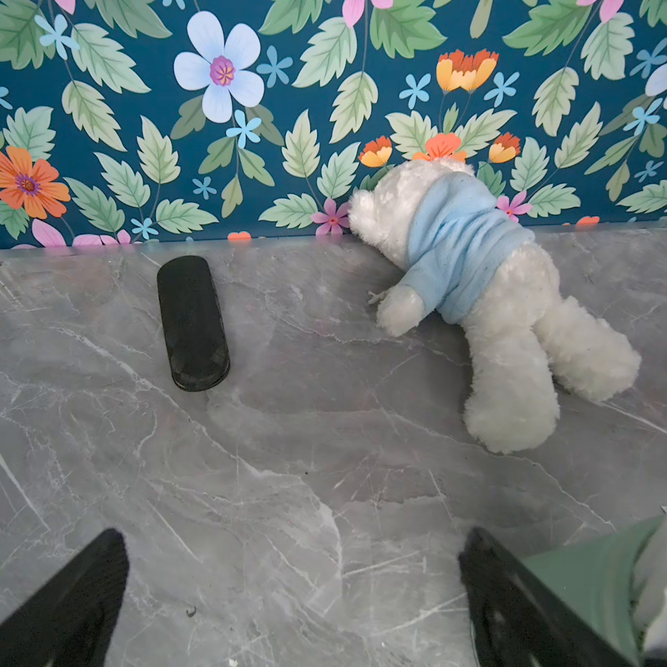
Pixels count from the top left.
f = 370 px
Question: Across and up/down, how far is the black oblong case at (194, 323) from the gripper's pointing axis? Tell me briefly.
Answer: Move 4.3 inches to the left and 2.9 inches down.

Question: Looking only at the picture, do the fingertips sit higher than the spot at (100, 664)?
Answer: Yes.

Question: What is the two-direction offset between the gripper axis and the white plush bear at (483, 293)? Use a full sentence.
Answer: It's 6.6 inches to the right and 1.3 inches down in the gripper's frame.

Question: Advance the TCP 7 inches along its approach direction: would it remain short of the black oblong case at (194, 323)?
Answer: yes

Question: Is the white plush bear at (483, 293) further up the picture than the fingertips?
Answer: Yes.

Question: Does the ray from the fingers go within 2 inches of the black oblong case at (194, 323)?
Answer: no

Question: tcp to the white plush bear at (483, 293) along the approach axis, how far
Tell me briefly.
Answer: 10.1 inches more.

